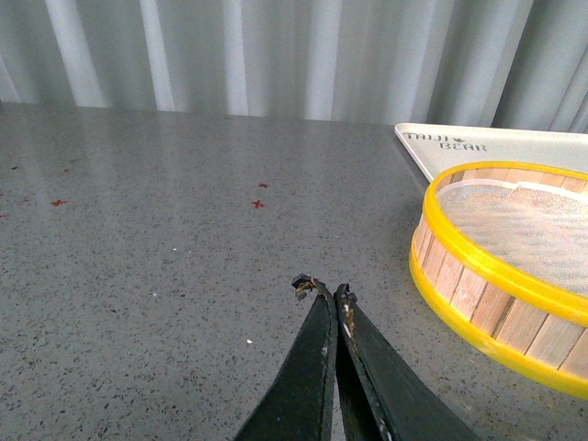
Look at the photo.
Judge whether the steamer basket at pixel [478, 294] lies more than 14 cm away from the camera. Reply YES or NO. YES
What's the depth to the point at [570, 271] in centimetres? 27.9
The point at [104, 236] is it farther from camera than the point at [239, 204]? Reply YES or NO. NO
